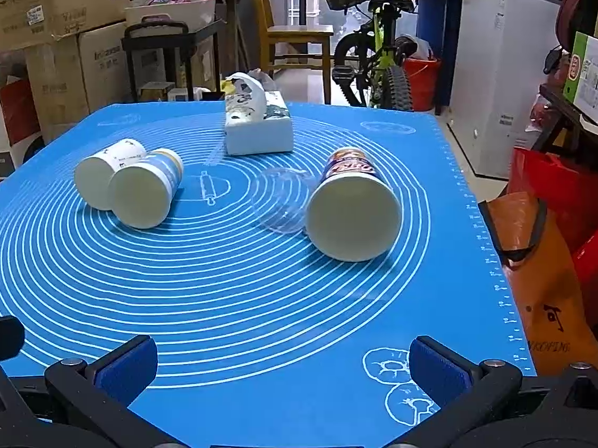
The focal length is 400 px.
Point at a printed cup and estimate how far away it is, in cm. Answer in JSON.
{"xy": [351, 205], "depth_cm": 31.1}
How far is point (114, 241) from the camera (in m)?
0.365
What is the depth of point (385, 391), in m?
0.236
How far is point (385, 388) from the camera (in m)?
0.238
